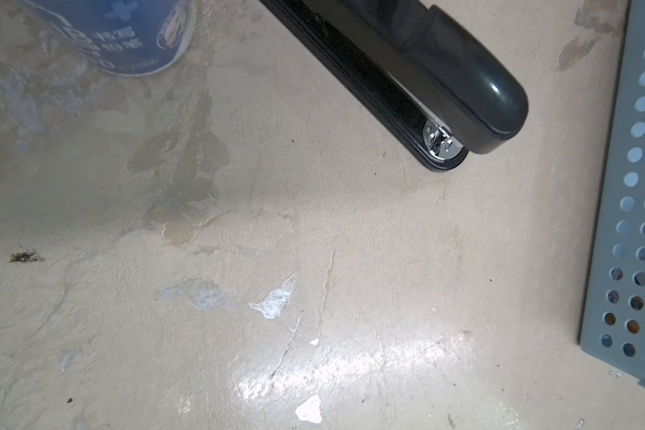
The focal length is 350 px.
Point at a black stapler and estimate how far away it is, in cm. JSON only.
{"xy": [441, 93], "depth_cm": 15.3}
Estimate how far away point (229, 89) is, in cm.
17.9
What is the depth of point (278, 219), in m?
0.194
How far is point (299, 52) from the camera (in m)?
0.185
